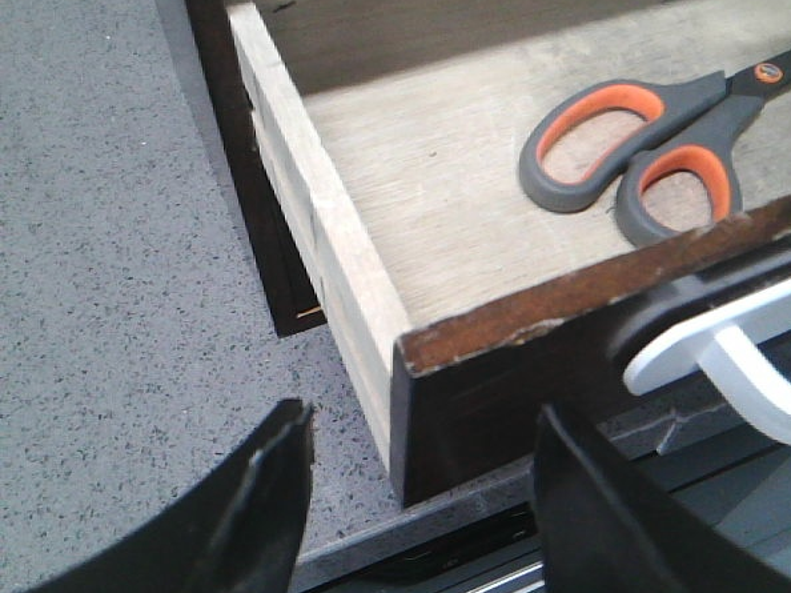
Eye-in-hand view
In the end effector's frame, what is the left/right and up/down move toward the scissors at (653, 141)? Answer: Right 8.8 centimeters, then up 2.6 centimeters.
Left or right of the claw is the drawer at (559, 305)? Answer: Right.
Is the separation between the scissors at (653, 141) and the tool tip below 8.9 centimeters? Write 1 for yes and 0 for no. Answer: 0
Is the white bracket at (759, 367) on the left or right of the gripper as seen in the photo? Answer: Right.
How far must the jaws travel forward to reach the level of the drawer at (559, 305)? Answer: Approximately 1.7 centimeters.
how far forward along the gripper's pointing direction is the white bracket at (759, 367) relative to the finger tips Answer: Approximately 3.5 centimeters.
